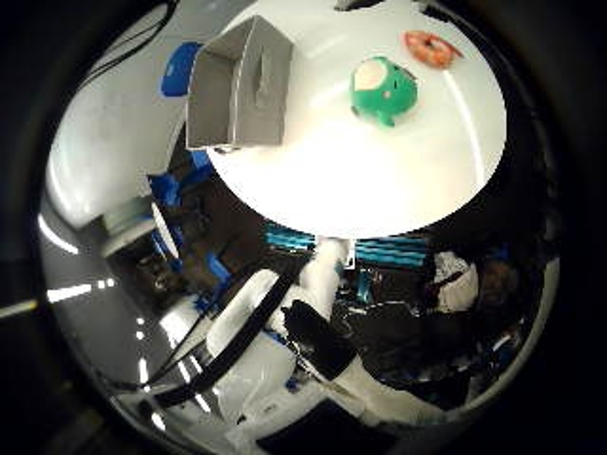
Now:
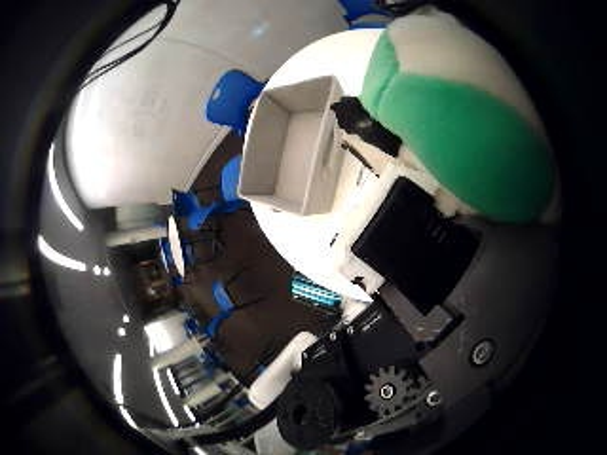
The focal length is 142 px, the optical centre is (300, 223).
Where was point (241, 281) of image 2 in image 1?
[233, 249]
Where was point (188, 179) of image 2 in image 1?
[163, 161]
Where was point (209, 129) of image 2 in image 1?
[173, 106]
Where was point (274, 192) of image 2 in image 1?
[226, 140]
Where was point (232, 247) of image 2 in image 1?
[218, 218]
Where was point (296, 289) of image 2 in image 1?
[271, 237]
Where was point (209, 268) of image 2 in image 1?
[202, 245]
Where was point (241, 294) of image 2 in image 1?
[235, 262]
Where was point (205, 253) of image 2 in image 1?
[194, 230]
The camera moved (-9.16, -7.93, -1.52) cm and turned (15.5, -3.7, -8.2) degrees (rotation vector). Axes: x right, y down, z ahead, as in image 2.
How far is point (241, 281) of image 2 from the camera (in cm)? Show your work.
In image 1: (233, 249)
Lens distortion: small
Corrected for the turn = (233, 249) rotated by (-15.5, 3.7, 8.2) degrees = (233, 280)
Parallax in x = 233 - 241 = -8 px, too small to triangulate
Depth by eye ≈ 211.4 cm
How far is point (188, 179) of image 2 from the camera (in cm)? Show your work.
In image 1: (163, 161)
Lens distortion: too large to triangulate
Depth by eye ≈ 283.5 cm
